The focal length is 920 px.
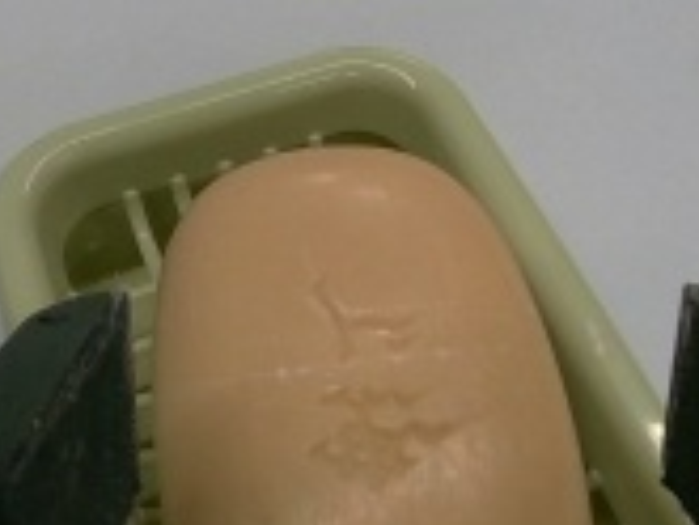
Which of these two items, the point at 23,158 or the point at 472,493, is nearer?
the point at 472,493

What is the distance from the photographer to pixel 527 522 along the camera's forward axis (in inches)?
4.40

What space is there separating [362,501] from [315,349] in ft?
0.070

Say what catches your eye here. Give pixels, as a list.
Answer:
- pale green soap dish [646,425]

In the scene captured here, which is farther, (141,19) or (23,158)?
(141,19)

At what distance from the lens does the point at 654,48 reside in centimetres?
21.5

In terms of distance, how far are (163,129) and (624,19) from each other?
0.120 m

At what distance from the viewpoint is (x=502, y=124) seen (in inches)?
7.92

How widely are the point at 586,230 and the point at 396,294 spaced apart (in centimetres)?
7.6

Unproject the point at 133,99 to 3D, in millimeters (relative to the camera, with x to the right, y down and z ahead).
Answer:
(-47, -35, 199)

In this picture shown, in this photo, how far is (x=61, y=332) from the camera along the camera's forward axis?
0.085 metres

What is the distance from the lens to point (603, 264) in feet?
0.604

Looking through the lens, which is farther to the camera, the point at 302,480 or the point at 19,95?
the point at 19,95

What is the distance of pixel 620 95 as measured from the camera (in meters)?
0.208

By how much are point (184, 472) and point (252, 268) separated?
2.9 cm

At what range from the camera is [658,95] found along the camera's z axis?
0.683 feet

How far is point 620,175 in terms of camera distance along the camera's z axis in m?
0.196

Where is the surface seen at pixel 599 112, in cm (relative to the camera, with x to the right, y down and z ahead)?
(5.4, -3.3, 20.4)
